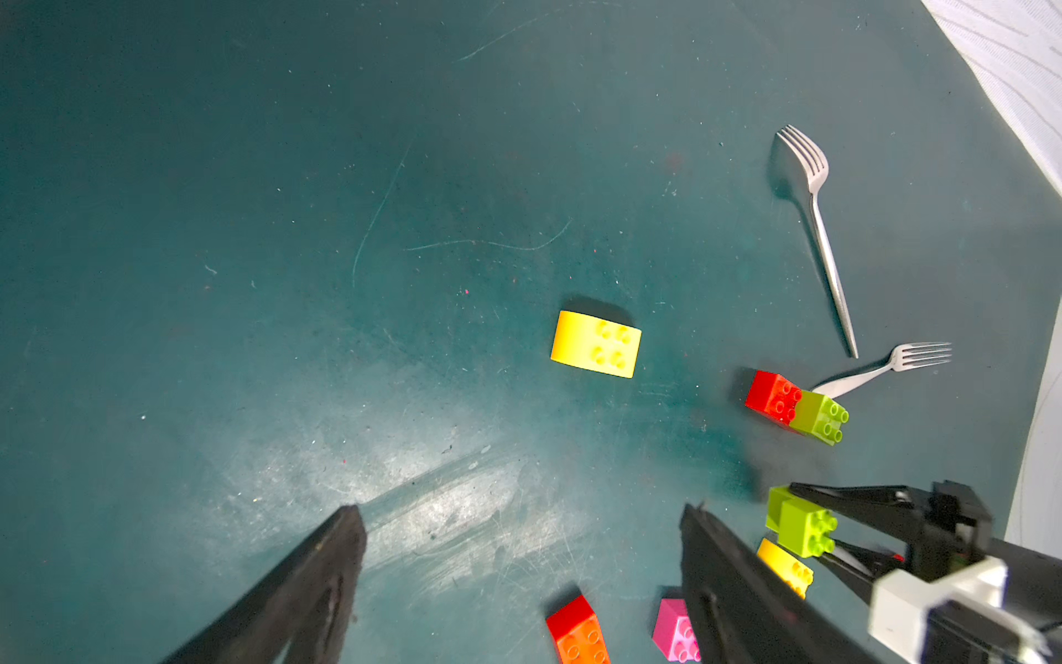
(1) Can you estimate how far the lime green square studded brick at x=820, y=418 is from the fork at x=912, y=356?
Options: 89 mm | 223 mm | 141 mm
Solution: 223 mm
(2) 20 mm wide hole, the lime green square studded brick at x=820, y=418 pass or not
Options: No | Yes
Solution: No
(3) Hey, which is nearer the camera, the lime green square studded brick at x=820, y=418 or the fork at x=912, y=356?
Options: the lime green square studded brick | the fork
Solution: the lime green square studded brick
